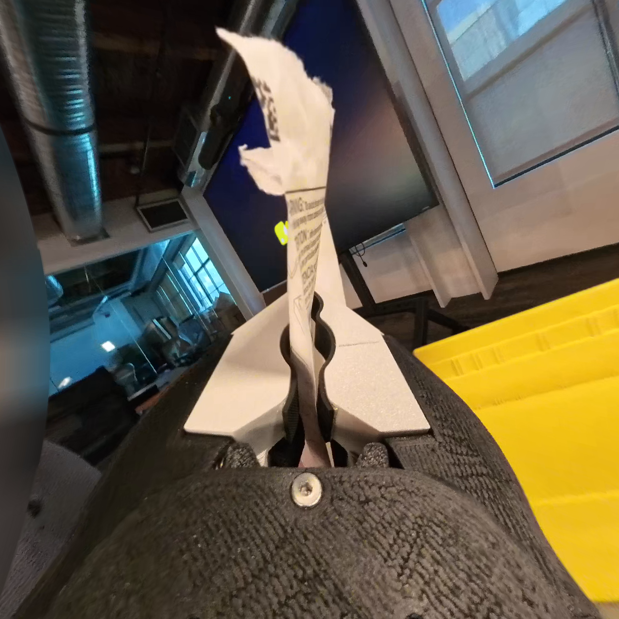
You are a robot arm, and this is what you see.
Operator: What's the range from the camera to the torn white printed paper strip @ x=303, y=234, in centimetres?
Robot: About 7.3 cm
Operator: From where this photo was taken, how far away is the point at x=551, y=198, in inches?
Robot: About 74.0 in
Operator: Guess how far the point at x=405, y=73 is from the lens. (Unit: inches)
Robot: About 76.9 in
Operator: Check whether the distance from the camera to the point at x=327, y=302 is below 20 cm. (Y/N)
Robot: Y
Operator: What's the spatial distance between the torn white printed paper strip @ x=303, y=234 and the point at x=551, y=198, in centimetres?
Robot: About 263.9 cm
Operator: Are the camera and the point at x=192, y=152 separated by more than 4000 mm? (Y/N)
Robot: N
